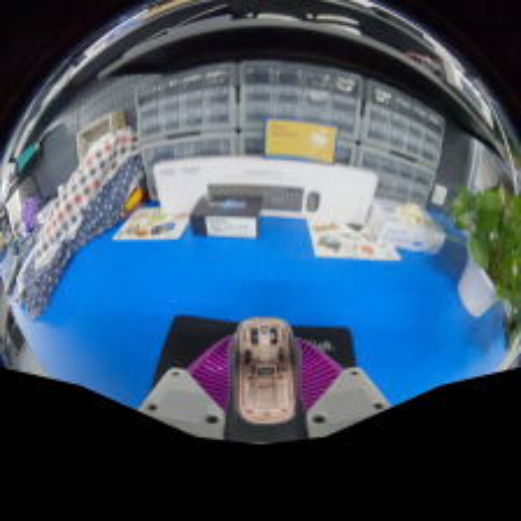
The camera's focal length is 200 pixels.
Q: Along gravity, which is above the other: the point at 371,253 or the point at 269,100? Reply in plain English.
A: The point at 269,100 is higher.
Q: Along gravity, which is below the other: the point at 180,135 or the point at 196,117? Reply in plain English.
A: The point at 180,135 is lower.
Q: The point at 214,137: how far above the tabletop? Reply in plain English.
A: It's 189 millimeters up.
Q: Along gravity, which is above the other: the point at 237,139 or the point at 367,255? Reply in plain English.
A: The point at 237,139 is higher.
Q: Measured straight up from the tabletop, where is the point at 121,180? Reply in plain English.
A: Its height is 122 millimeters.
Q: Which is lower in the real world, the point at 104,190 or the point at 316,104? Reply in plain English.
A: The point at 104,190 is lower.
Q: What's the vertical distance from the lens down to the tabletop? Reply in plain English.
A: It's 255 millimeters up.
